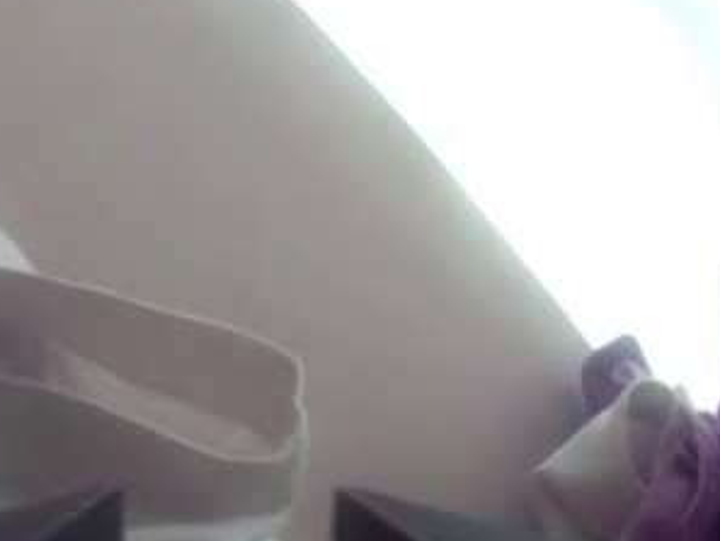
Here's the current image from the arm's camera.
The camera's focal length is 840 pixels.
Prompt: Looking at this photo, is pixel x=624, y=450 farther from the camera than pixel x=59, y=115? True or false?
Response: true

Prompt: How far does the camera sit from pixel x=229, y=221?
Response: approximately 287 millimeters

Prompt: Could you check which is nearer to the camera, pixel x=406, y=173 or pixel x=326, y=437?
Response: pixel x=326, y=437

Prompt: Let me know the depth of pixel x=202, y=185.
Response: approximately 285 millimeters

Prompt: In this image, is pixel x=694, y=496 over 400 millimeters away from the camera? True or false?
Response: false

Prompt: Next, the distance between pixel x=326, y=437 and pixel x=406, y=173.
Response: approximately 165 millimeters

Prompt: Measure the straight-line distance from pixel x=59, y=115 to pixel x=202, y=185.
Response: approximately 57 millimeters

